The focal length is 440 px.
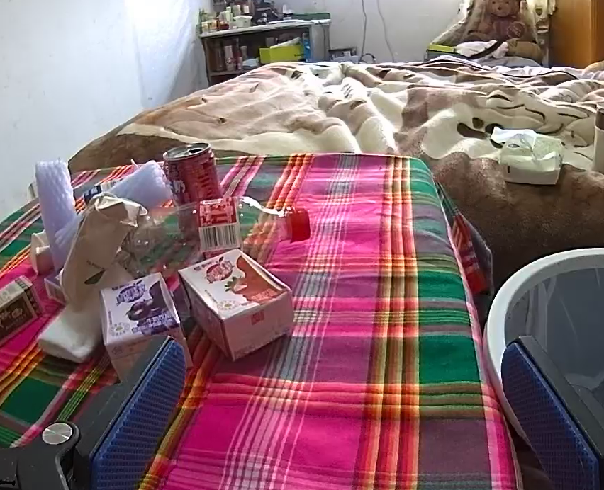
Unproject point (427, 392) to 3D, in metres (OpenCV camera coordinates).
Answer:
(0.069, 0.083, 0.227)

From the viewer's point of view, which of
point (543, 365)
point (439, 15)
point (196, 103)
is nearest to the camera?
point (543, 365)

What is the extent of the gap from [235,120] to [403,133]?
375mm

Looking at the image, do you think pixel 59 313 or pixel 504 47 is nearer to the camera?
pixel 59 313

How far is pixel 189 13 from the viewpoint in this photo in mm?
2211

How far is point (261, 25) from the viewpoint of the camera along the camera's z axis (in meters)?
2.361

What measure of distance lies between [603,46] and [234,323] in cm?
211.7

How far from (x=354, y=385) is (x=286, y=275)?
12.9 centimetres

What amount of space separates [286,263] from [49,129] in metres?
1.484

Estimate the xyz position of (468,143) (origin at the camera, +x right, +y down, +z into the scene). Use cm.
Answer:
(30.1, -18.5, 74.1)

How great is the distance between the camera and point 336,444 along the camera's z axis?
8.09 inches

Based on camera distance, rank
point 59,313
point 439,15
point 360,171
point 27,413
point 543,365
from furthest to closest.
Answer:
1. point 439,15
2. point 360,171
3. point 59,313
4. point 27,413
5. point 543,365

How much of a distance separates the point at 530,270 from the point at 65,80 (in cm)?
172.7

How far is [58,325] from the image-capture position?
0.930ft

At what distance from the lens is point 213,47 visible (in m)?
2.436

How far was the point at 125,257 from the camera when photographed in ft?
1.034

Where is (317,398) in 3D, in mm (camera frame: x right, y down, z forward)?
(8, 86, 234)

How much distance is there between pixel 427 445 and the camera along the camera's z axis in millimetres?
197

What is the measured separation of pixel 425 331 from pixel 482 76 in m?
1.353

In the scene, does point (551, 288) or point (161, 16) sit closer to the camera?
point (551, 288)

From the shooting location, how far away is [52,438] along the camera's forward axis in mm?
69

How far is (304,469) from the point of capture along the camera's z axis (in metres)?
0.193

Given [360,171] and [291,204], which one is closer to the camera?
[291,204]
